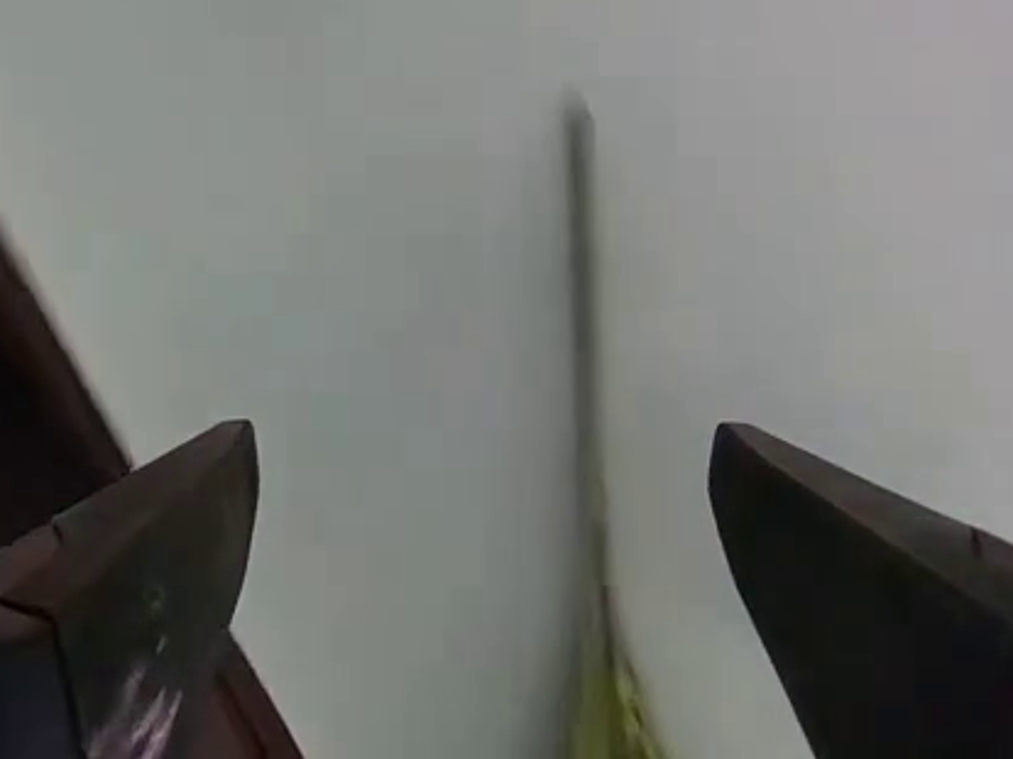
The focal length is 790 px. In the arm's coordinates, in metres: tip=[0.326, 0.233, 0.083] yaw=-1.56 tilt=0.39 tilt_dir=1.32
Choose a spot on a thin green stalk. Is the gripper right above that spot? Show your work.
Thin green stalk: pixel (581, 373)
Spot straight below the gripper: (587, 328)
Offset right in the picture: about -0.001 m
Offset up in the picture: about -0.011 m
Picture right, in the arm's axes = (cos(yaw), sin(yaw)) = (cos(-1.56), sin(-1.56)) = (0.011, -1.000)
Picture up, in the arm's axes = (-sin(yaw), cos(yaw)) = (1.000, 0.011)
Move = offset right * picture right + offset up * picture up = -0.001 * (0.011, -1.000) + (-0.011) * (1.000, 0.011) = (-0.011, 0.001) m
New position = tip + move = (0.326, 0.233) + (-0.011, 0.001) = (0.315, 0.234) m
Length of the move = sqrt((-0.011)^2 + 0.001^2) = 0.011 m
Lined up (within 0.02 m)? 0.011 < 0.02, so yes
